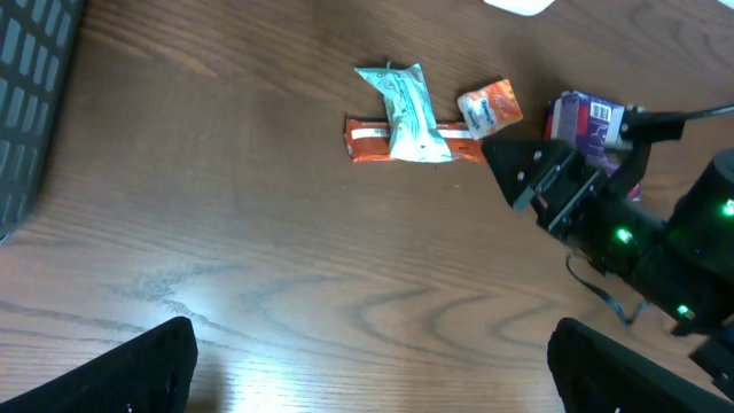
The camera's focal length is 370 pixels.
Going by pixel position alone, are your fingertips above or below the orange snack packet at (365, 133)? below
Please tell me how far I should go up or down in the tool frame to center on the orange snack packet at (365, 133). down by 33 millimetres
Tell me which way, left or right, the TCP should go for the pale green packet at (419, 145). right
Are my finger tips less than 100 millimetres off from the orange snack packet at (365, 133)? no
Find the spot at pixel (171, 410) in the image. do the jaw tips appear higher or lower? higher
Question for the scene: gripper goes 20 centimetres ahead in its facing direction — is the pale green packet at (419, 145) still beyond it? yes
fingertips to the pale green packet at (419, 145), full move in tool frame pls right by 50 millimetres, down by 37 millimetres, forward by 296 millimetres
